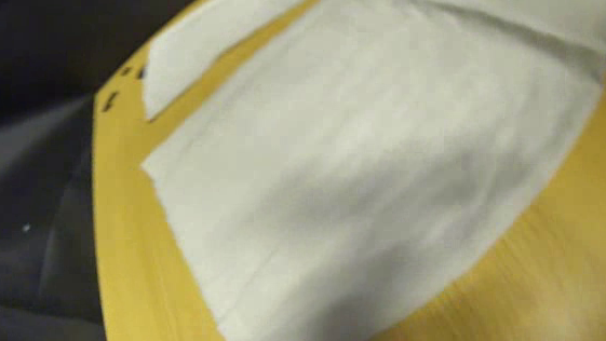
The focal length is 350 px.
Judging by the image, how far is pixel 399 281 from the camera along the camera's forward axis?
0.14 meters

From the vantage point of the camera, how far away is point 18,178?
495 millimetres

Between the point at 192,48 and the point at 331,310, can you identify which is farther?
the point at 192,48

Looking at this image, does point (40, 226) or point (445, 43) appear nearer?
point (445, 43)

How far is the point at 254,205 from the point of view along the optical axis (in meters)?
0.21

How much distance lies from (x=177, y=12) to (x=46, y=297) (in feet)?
2.19

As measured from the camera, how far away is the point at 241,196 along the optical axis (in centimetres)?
21.8

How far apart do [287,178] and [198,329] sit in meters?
0.12

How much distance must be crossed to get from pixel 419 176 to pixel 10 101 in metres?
0.65

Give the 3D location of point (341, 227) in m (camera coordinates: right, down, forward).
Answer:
(0.020, 0.032, 0.171)

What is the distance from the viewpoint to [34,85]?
464 mm

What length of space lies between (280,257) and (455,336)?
101 millimetres

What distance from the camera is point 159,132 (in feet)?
1.10

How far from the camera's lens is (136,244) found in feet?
0.81

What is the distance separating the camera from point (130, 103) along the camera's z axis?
446 mm

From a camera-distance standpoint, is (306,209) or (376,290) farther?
(306,209)

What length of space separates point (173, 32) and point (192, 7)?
10.3cm

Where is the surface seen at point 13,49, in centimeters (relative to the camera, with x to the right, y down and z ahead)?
(-43.5, -26.0, 38.2)

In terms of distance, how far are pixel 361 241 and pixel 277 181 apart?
7.2 cm

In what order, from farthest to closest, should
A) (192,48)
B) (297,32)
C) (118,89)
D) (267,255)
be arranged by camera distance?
(118,89), (192,48), (297,32), (267,255)

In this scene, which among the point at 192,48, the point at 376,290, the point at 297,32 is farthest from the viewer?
the point at 192,48

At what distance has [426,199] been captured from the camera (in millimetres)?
158

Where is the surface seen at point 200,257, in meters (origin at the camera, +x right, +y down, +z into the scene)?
(-0.065, 0.062, 0.206)
